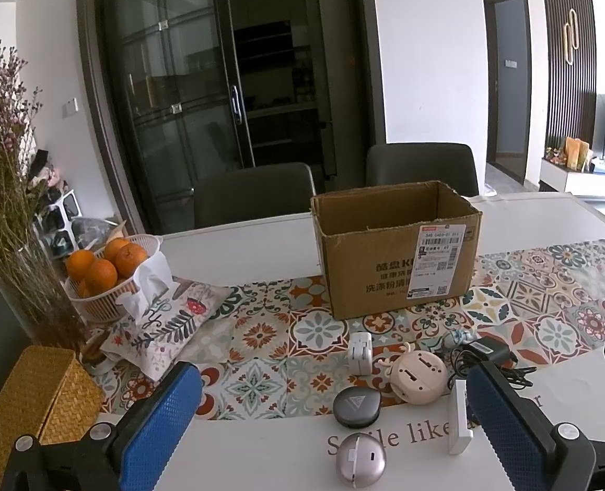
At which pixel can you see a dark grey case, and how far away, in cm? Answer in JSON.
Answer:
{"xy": [356, 407], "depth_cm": 32.4}

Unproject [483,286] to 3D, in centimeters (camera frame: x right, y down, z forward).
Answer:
(31.7, 6.8, 49.9)

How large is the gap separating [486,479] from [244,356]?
1.208ft

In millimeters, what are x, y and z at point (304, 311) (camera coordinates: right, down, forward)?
(3, 108, 523)

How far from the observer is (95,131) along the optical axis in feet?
4.923

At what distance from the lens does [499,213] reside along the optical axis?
28.57 inches

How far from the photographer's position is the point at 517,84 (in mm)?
2864

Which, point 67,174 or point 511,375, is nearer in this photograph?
point 511,375

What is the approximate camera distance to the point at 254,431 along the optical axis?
1.123ft

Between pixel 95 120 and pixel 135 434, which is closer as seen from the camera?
pixel 135 434

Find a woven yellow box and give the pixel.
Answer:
[37, 411]

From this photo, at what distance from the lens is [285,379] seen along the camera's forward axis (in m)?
0.409

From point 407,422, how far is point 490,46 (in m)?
4.201

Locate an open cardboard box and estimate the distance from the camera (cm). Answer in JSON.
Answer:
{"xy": [395, 248], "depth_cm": 42.8}

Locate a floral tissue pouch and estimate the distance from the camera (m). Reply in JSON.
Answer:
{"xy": [164, 326], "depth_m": 0.456}

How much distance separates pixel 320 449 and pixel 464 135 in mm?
1722

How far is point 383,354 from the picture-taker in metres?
0.416

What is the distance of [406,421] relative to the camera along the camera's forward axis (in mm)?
320

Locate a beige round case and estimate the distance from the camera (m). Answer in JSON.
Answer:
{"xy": [415, 376], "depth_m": 0.337}

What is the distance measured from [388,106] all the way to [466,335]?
138.3 cm

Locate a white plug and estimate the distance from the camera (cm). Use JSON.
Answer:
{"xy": [360, 354], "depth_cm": 37.2}

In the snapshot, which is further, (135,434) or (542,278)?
(542,278)

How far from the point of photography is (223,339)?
0.493m
